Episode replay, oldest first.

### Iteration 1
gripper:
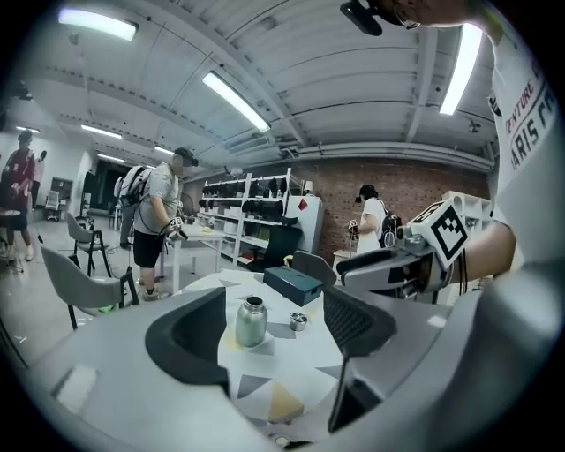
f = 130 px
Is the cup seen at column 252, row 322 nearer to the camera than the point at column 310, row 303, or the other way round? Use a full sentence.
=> Comparing the point at column 310, row 303 with the cup seen at column 252, row 322, the nearer to the camera is the cup seen at column 252, row 322.

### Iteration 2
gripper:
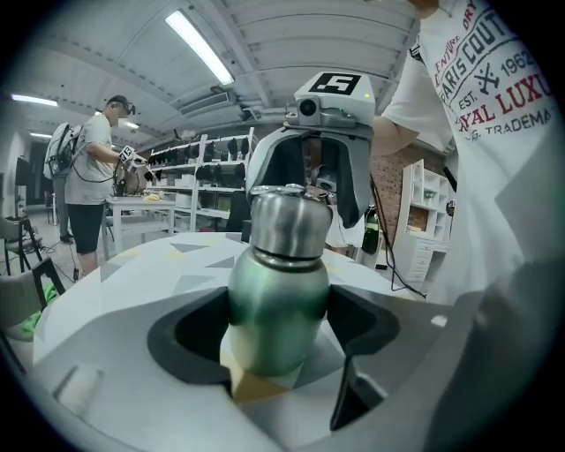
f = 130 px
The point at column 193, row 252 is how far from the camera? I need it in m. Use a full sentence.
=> From the viewpoint of this photo, the point at column 193, row 252 is 0.29 meters away.
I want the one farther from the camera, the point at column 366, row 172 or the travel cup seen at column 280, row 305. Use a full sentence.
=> Comparing the point at column 366, row 172 with the travel cup seen at column 280, row 305, the object at greater depth is the point at column 366, row 172.
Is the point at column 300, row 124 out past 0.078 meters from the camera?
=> Yes.

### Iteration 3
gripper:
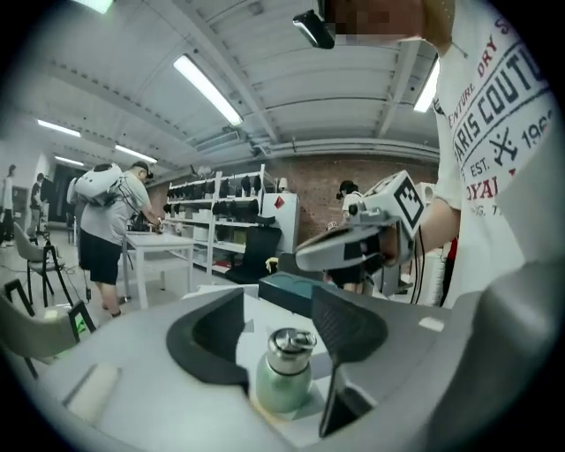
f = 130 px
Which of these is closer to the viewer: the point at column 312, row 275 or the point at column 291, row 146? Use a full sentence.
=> Of the point at column 312, row 275 and the point at column 291, row 146, nearest the camera position is the point at column 312, row 275.
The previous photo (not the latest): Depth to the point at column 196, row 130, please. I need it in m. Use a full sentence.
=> The point at column 196, row 130 has a depth from the camera of 2.68 meters.
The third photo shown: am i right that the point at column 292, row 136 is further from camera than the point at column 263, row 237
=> Yes.
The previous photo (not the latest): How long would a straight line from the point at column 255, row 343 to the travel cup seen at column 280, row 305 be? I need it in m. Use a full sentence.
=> Taking depth into account, the point at column 255, row 343 and the travel cup seen at column 280, row 305 are 0.03 meters apart.
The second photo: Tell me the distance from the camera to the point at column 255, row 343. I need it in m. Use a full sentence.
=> The point at column 255, row 343 lies at roughly 0.06 meters from the camera.
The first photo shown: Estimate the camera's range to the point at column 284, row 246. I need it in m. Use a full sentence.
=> The distance from the camera to the point at column 284, row 246 is 1.97 meters.
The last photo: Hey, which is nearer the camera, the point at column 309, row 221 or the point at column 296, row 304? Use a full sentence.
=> Of the point at column 296, row 304 and the point at column 309, row 221, the one nearer the lens is the point at column 296, row 304.
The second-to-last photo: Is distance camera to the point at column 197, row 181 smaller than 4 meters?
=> Yes.
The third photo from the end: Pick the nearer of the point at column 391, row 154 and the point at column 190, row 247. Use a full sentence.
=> Looking at the point at column 391, row 154 and the point at column 190, row 247, what sits nearer the lens is the point at column 190, row 247.
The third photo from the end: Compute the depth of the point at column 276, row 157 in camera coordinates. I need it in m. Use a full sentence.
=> Looking through the camera, the point at column 276, row 157 is about 3.02 meters away.
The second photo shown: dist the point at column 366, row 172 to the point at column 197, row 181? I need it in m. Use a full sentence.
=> Taking depth into account, the point at column 366, row 172 and the point at column 197, row 181 are 2.57 meters apart.
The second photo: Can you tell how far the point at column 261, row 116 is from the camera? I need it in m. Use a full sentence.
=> From the lens, the point at column 261, row 116 is about 2.10 meters away.
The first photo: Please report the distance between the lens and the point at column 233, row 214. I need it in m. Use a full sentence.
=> The picture puts the point at column 233, row 214 at a depth of 2.86 meters.
